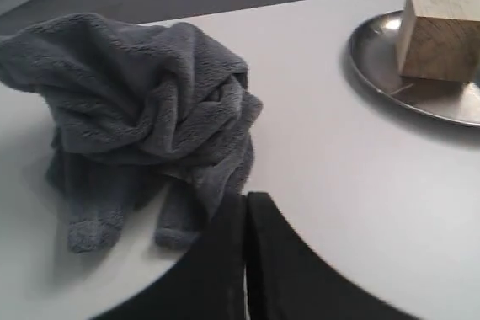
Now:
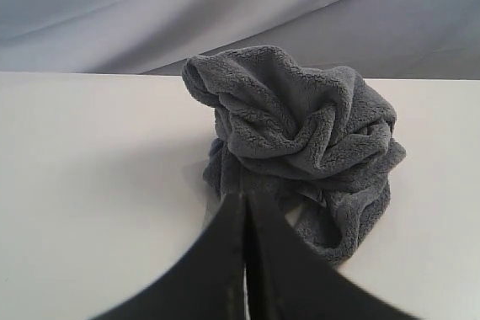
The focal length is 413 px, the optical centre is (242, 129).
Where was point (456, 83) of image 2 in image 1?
[308, 4]
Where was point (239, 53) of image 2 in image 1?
[46, 28]
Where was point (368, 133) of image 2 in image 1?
[219, 97]
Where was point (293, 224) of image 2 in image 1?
[159, 211]
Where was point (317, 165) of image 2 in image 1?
[168, 150]
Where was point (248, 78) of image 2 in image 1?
[63, 62]
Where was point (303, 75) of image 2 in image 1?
[129, 49]
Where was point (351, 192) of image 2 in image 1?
[213, 164]
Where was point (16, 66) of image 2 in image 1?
out of view
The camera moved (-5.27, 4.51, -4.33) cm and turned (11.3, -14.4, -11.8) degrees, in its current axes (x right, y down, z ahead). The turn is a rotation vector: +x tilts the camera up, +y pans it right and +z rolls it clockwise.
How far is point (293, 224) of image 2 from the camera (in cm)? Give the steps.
Match in image 1: (159, 211)
Lens distortion: small
Without the rotation = (159, 211) rotated by (-11.3, 14.4, 11.8) degrees = (238, 288)
Parallax in y = 288 - 224 = 64 px
Pixels from centre = 288 - 129 = 159 px
Depth = (focal length × move down - pixels from centre × move ahead) / parallax = (413 × 4.51 - 159 × (-4.33)) / 64 = (1862.63 - (-688.47)) / 64 = 2551.1 / 64 = 39.9 cm
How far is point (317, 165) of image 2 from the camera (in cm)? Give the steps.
Match in image 1: (168, 150)
Lens distortion: small
Without the rotation = (168, 150) rotated by (-11.3, 14.4, 11.8) degrees = (260, 227)
Parallax in y = 227 - 165 = 62 px
Pixels from centre = 227 - 129 = 98 px
Depth = (focal length × move down - pixels from centre × move ahead) / parallax = (413 × 4.51 - 98 × (-4.33)) / 62 = (1862.63 - (-424.34)) / 62 = 2286.97 / 62 = 36.9 cm
